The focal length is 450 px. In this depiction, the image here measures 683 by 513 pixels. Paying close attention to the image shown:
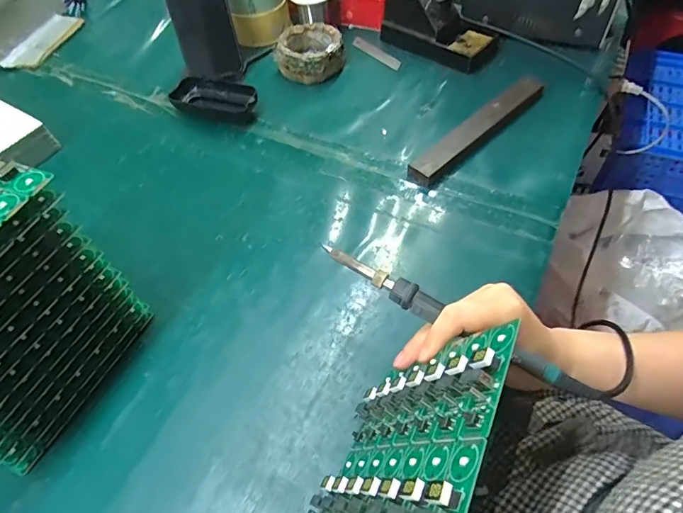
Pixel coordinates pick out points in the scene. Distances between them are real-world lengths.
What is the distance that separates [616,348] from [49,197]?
417 millimetres

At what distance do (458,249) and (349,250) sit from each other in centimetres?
10.4

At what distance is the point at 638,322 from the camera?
0.79m

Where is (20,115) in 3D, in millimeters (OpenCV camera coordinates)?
(-379, -166, 526)

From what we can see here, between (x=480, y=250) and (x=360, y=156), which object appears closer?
(x=480, y=250)

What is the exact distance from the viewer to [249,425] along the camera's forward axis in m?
0.34

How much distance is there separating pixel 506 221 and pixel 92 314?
1.242ft

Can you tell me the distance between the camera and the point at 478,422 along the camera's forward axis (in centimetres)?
21.1

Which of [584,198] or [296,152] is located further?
[584,198]

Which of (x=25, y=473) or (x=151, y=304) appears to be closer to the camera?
(x=25, y=473)

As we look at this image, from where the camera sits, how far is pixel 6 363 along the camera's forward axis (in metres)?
0.30

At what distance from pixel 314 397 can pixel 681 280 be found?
0.83 meters

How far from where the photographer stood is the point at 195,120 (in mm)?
560

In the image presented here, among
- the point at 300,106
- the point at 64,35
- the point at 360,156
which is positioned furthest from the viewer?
the point at 64,35

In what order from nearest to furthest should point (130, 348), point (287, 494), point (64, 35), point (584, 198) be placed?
1. point (287, 494)
2. point (130, 348)
3. point (64, 35)
4. point (584, 198)

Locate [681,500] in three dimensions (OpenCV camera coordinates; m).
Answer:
(0.163, 0.117, 0.214)

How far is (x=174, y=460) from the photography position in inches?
13.23

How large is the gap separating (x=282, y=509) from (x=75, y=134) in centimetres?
51.3

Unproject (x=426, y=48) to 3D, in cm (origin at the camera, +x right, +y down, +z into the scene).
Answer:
(11.4, -27.7, 59.4)

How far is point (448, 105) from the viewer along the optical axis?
56.9 cm

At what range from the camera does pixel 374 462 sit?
0.28 metres

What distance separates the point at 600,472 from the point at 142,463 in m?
0.35

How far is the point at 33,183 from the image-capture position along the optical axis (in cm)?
28.4
